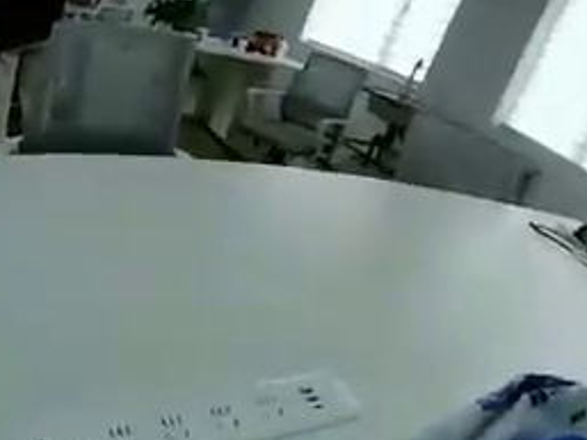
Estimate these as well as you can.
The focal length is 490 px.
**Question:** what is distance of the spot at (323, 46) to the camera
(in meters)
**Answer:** 4.133m

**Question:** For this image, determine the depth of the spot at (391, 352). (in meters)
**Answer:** 0.488m

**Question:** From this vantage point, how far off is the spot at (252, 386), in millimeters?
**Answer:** 385mm

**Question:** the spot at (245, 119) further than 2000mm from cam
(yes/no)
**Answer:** yes

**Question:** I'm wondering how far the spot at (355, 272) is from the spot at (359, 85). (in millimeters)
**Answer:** 2444mm

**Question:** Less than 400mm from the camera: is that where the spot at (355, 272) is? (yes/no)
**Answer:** no

